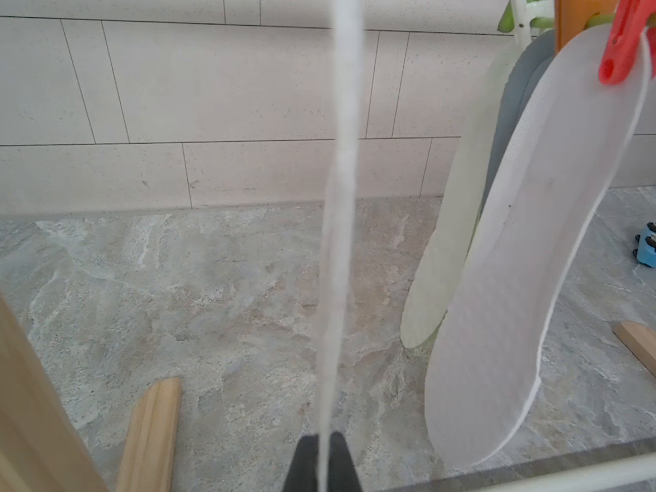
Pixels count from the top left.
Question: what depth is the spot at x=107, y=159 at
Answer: 43.9 cm

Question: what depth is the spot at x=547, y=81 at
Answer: 14.6 cm

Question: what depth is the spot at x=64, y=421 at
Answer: 12.9 cm

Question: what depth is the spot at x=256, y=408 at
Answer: 27.8 cm

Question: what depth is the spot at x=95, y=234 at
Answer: 41.3 cm

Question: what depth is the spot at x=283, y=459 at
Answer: 25.2 cm

